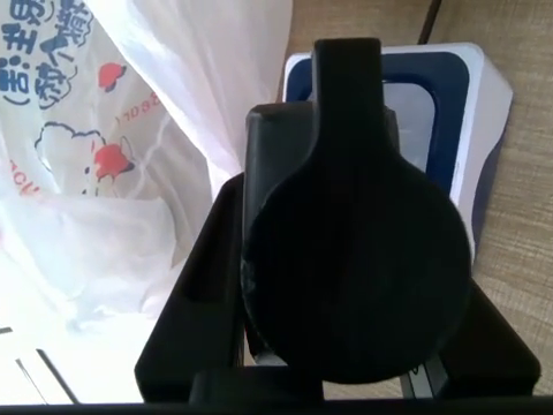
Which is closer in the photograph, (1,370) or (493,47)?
(493,47)

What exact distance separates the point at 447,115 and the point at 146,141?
0.307 meters

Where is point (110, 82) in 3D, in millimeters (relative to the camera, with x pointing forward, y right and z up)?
(350, -155, 117)

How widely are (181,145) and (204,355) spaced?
303mm

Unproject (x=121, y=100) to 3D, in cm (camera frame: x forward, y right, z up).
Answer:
(37.3, -15.4, 10.6)

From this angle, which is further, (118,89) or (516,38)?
(118,89)

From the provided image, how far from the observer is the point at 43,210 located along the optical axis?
0.320 m

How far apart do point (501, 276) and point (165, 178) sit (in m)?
0.286

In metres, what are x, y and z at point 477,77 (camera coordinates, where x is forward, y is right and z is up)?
(0.137, 0.073, 0.047)

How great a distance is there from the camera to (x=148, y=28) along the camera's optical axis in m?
0.195

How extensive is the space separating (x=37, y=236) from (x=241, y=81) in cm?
21.7

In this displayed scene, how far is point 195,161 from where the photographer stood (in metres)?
0.339

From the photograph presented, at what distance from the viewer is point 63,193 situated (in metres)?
0.343

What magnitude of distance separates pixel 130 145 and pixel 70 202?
83 mm

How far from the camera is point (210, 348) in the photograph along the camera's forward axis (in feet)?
0.236

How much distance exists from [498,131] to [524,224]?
0.160ft

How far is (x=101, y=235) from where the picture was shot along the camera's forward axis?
0.339 metres

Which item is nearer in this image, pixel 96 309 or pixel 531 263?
pixel 531 263

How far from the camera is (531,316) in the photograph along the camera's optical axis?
0.594 feet

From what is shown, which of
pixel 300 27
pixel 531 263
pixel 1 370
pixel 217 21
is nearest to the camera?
pixel 531 263

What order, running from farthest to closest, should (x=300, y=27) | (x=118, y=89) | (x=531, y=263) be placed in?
(x=118, y=89) → (x=300, y=27) → (x=531, y=263)

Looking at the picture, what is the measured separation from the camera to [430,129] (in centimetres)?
15.2

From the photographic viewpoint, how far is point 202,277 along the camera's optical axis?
0.086 m
